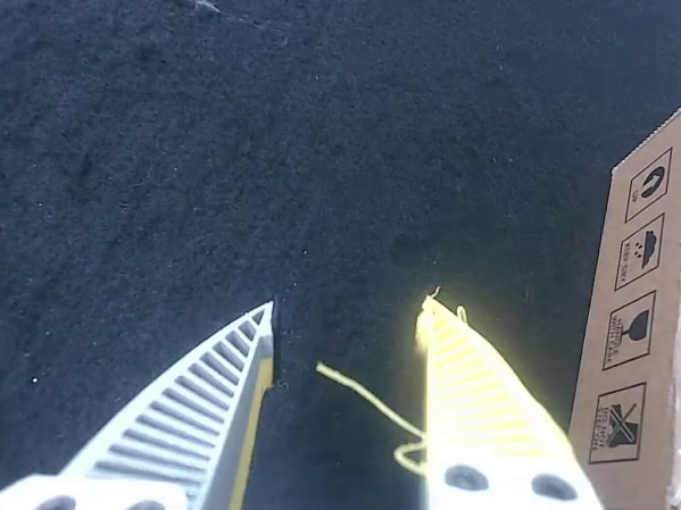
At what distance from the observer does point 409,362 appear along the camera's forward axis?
18.4 cm

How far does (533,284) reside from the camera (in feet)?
0.68

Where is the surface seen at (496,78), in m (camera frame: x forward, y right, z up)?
(0.250, 0.076, 0.085)

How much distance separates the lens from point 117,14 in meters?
0.23

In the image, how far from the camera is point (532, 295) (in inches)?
8.04

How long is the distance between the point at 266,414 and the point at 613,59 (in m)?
0.25

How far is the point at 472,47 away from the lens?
0.26 metres

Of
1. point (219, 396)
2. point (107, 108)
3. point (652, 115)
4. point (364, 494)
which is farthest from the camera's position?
point (652, 115)

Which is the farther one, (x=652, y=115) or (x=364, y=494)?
(x=652, y=115)

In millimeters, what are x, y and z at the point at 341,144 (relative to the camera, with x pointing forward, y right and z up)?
(219, 0, 47)

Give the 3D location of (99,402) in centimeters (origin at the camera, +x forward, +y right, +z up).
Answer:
(16.2, -7.5, -4.6)

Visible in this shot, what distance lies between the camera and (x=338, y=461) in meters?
0.17

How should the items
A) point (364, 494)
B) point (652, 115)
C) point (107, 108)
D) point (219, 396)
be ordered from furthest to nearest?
point (652, 115) > point (107, 108) > point (364, 494) > point (219, 396)

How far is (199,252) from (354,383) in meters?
0.07

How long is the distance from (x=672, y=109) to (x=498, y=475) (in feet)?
0.85

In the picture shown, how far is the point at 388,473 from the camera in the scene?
16.8cm

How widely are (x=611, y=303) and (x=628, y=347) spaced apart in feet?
0.08

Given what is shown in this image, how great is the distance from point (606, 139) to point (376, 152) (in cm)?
11.4

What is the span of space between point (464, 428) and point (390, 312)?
9.9 centimetres

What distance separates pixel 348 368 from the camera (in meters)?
0.18

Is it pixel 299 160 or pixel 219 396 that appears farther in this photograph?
pixel 299 160

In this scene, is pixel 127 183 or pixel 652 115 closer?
pixel 127 183

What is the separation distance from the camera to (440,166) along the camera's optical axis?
0.22 metres
